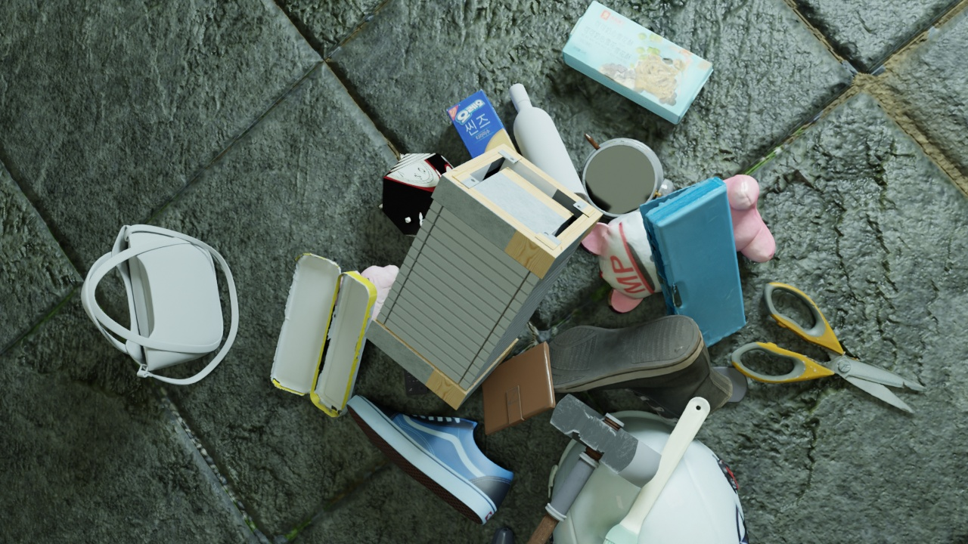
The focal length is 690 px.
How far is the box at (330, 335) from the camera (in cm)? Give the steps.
Edges: (356, 271), (321, 410)
Actual size across the line of sight ≈ 19.3 cm
Size in the image = √((356 − 321)² + (410 − 271)²) = 143 px
Distance = focal length × actual size ÷ size in the image = 690 × 19.3 ÷ 143 = 93.1 cm
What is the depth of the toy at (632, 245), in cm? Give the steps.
Edges: (583, 248), (758, 184)
Actual size across the line of sight ≈ 22.4 cm
Size in the image = √((758 − 583)² + (248 − 184)²) = 186 px
Distance = focal length × actual size ÷ size in the image = 690 × 22.4 ÷ 186 = 83.1 cm
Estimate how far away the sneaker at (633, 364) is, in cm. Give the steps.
Edges: (556, 394), (723, 374)
Actual size across the line of sight ≈ 20.4 cm
Size in the image = √((723 − 556)² + (394 − 374)²) = 168 px
Distance = focal length × actual size ÷ size in the image = 690 × 20.4 ÷ 168 = 83.8 cm
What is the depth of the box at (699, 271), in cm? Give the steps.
Edges: (682, 188), (722, 339)
Actual size across the line of sight ≈ 17.8 cm
Size in the image = √((722 − 682)² + (339 − 188)²) = 156 px
Distance = focal length × actual size ÷ size in the image = 690 × 17.8 ÷ 156 = 78.7 cm
